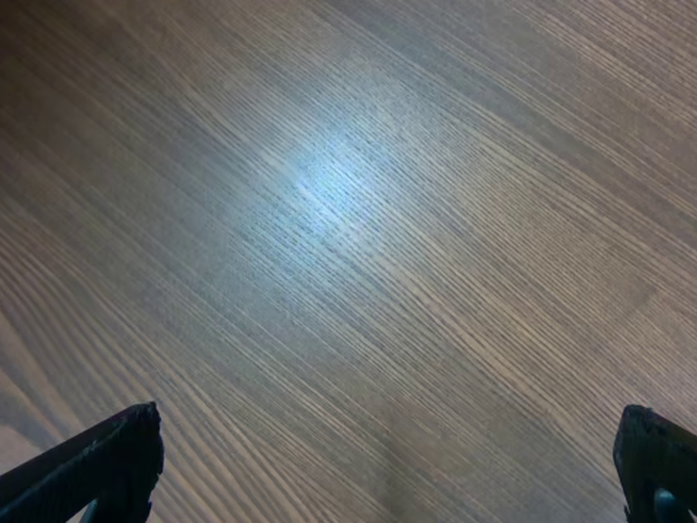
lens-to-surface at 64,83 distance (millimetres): 326
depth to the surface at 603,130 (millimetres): 271
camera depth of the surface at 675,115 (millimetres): 266
